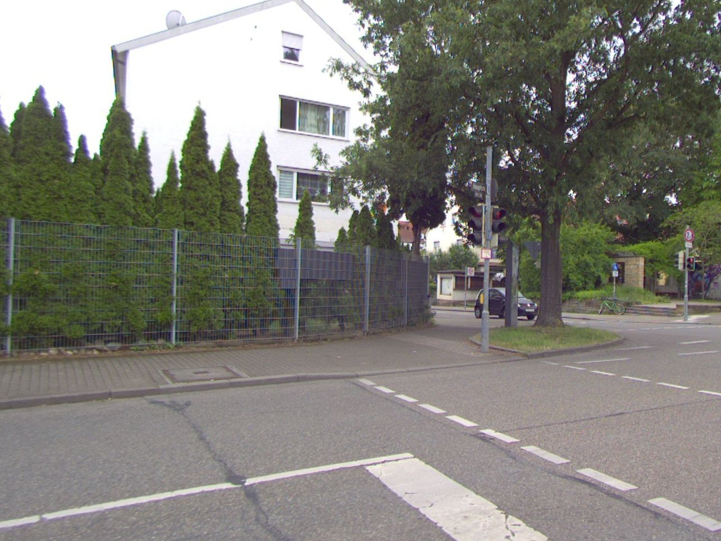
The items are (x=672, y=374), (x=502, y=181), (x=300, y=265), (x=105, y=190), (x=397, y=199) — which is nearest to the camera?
(x=672, y=374)

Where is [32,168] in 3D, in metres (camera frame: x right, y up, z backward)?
(-5.30, 1.61, -9.64)

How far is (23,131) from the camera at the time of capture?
9743 millimetres

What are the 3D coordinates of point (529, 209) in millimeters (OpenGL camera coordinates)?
(4837, 1681, -15402)

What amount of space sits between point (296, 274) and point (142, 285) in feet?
9.78

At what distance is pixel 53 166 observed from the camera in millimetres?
9756

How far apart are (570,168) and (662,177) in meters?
28.9

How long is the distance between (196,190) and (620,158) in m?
9.86

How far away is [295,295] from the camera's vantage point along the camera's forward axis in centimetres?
1195

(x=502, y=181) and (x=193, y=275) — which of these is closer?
(x=193, y=275)

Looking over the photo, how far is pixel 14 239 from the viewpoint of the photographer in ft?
31.3

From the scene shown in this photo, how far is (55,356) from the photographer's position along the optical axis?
29.6 feet

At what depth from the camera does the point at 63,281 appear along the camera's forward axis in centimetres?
980

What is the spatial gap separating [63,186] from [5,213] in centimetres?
92

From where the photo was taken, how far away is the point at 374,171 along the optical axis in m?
15.2

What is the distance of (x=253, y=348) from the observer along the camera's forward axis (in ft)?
33.5

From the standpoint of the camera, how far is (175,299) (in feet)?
35.0

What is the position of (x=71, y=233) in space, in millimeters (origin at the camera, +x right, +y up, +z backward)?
(-4819, 600, -9851)

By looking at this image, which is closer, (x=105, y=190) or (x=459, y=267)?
(x=105, y=190)

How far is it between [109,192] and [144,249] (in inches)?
43.2

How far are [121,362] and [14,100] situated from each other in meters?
4.75

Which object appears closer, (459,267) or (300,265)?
(300,265)

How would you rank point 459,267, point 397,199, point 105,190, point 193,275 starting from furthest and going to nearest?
point 459,267, point 397,199, point 193,275, point 105,190
